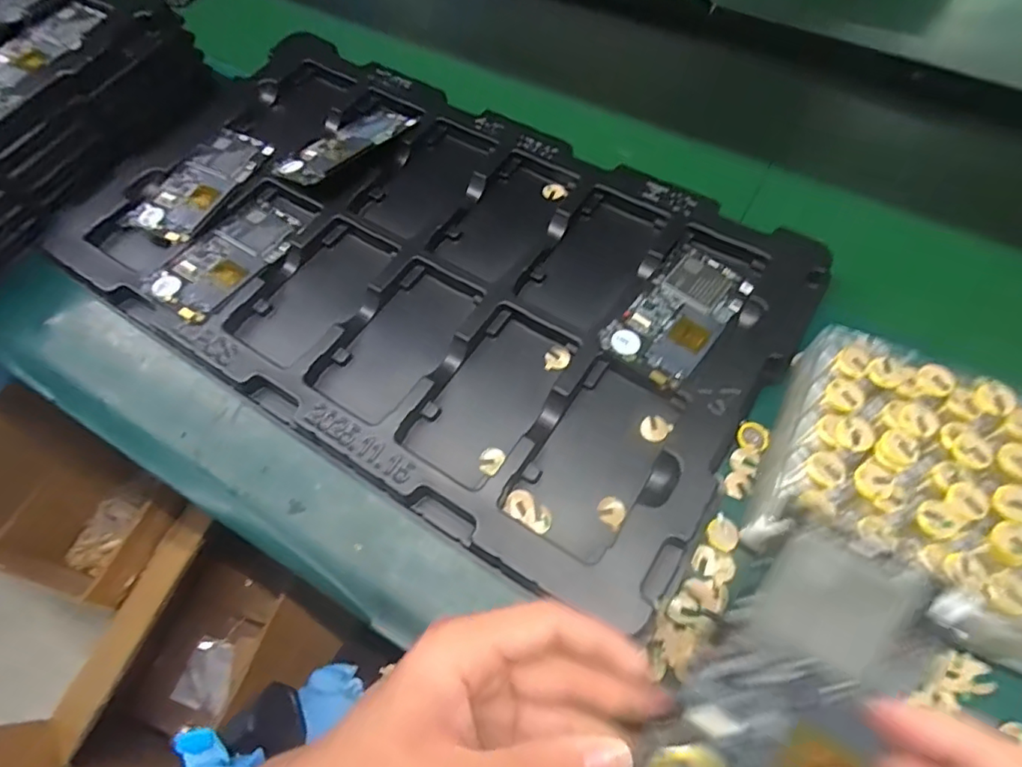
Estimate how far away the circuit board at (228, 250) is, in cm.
44.8
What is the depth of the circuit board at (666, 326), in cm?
40.7
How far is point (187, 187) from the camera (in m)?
0.479
